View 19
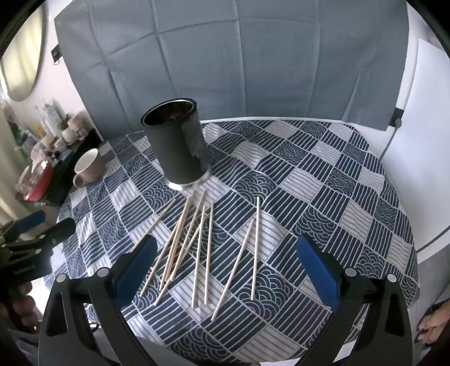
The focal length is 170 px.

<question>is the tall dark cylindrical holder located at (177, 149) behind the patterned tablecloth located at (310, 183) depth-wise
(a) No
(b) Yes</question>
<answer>a</answer>
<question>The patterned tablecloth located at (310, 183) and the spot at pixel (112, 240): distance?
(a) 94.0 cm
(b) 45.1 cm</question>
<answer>b</answer>
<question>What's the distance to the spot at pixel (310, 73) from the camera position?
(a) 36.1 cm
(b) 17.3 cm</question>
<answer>a</answer>
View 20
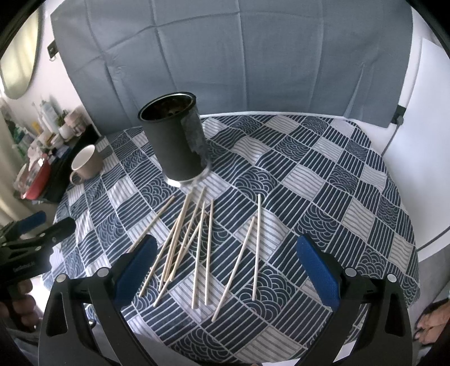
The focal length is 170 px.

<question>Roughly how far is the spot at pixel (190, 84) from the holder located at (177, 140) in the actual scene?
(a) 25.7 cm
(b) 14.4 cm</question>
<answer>a</answer>
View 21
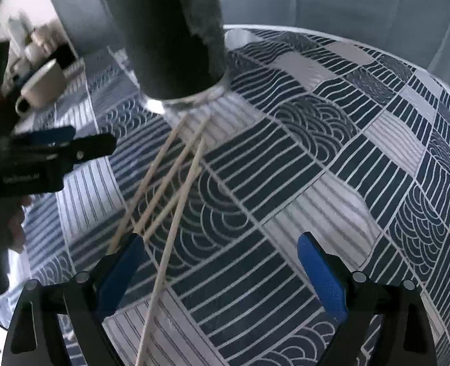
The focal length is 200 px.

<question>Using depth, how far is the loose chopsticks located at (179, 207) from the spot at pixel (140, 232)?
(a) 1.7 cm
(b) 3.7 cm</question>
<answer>b</answer>
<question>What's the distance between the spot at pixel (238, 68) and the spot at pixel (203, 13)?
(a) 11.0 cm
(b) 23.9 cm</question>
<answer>a</answer>
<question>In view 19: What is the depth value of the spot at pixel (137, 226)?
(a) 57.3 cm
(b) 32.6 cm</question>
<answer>b</answer>
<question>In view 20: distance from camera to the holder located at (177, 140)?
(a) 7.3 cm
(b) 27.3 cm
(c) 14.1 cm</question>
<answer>b</answer>
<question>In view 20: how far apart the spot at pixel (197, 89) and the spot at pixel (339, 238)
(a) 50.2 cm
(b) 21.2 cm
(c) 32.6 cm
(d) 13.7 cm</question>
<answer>a</answer>
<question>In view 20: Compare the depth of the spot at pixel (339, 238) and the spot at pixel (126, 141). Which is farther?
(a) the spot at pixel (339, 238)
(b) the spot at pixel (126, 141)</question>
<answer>b</answer>
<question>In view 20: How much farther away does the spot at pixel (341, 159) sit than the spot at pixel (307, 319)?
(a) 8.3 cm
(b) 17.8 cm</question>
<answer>b</answer>
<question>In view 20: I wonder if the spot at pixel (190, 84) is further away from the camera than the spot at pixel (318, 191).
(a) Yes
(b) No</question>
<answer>a</answer>
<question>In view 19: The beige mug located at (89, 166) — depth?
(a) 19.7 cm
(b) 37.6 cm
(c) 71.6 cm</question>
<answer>b</answer>
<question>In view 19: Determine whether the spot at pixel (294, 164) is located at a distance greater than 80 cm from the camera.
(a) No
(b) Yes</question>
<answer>a</answer>
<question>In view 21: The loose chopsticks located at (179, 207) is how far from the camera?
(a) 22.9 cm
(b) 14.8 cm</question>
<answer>b</answer>
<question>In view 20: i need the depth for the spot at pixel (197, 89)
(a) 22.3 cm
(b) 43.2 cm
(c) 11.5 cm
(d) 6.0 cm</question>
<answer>b</answer>
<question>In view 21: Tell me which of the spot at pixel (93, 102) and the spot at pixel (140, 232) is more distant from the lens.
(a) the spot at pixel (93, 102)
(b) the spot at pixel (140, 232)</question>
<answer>a</answer>
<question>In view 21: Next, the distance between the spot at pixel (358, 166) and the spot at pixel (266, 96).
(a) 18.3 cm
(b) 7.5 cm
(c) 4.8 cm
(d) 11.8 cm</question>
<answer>d</answer>
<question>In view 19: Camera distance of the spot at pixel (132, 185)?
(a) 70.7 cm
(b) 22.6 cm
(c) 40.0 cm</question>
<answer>c</answer>
